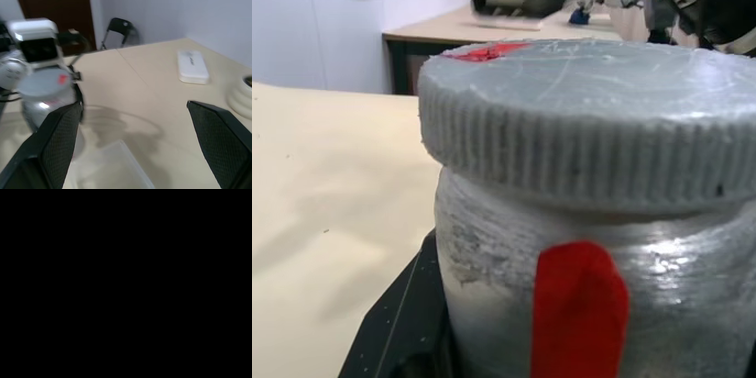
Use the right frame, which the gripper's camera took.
> What's the depth of the spot at [329, 272] in this frame? Use centimeters. No need to be exact.
Approx. 33 cm.
> What's the as-the-crow-flies distance from the spot at [297, 203] to the spot at [329, 272]? Use centimeters. No need to be exact.
Approx. 11 cm.
> Could you estimate how far the spot at [314, 315] is from the camera? Use centimeters. No need to be exact.
Approx. 29 cm.
